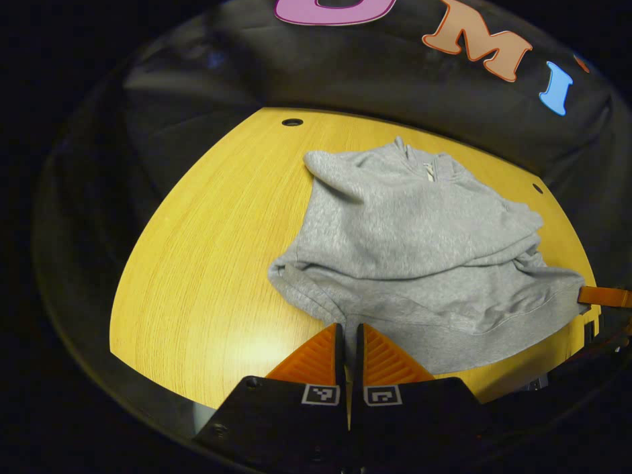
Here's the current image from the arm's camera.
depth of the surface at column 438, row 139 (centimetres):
47.0
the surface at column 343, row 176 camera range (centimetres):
25.8
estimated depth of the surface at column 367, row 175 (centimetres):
27.6
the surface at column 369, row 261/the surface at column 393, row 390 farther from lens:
surface at column 369, row 261
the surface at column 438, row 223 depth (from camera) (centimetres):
24.5
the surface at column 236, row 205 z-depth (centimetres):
28.0
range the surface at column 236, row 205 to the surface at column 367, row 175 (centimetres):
18.4
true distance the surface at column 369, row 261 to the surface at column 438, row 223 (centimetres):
11.7
